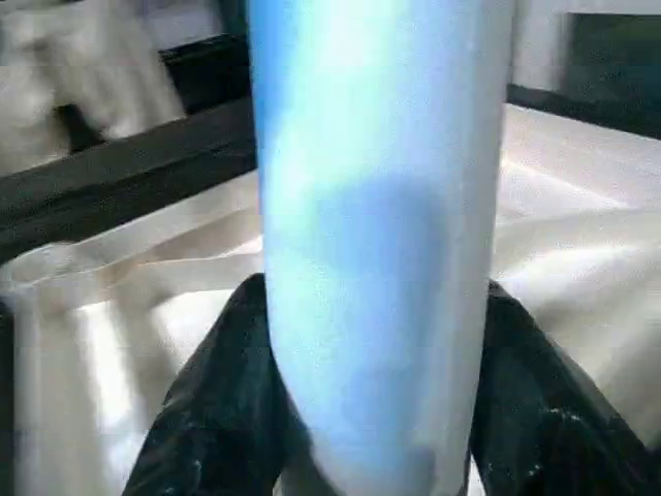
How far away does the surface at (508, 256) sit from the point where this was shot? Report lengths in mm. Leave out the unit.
305
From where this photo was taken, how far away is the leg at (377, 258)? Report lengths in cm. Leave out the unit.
6.1
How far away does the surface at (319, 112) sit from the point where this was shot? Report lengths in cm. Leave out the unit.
5.7
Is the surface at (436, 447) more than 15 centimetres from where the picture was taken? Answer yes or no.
no
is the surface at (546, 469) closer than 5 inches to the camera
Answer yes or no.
yes
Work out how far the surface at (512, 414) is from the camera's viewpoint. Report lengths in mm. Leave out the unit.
69
